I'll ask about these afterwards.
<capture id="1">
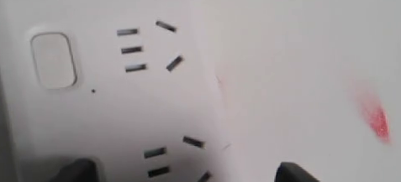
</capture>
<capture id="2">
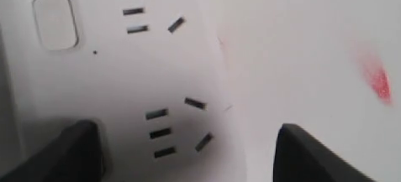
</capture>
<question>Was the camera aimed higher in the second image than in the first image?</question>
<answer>No.</answer>
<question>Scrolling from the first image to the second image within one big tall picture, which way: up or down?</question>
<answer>Down.</answer>
